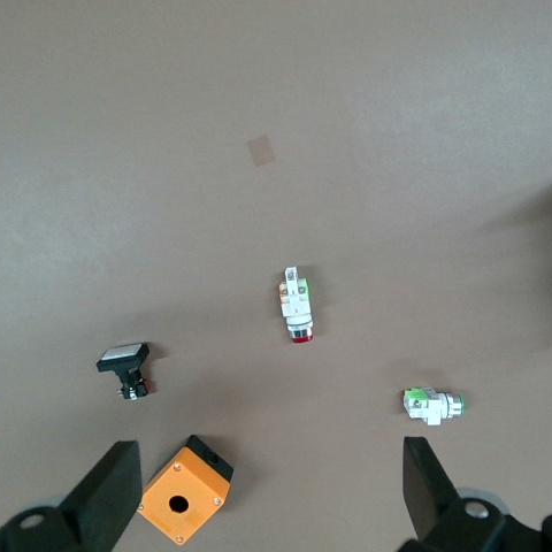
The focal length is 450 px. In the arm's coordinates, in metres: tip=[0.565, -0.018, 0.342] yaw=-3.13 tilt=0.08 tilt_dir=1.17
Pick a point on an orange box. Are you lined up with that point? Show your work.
Orange box: pixel (188, 491)
Spot straight below the gripper: (302, 291)
Gap right in the picture ≈ -0.129 m
Gap up in the picture ≈ -0.216 m
Picture right, in the arm's axes = (cos(yaw), sin(yaw)) = (cos(-3.13), sin(-3.13)) = (-1.000, -0.012)
Picture up, in the arm's axes = (-sin(yaw), cos(yaw)) = (0.012, -1.000)
Move = gap right × picture right + gap up × picture up = -0.129 × (-1.000, -0.012) + (-0.216) × (0.012, -1.000) = (0.126, 0.218) m
Target = tip + move = (0.565, -0.018) + (0.126, 0.218) = (0.691, 0.200) m
Distance to move = √(0.126² + 0.218²) = 0.252 m
Lined up (within 0.02 m)? 0.252 ≥ 0.02, so no
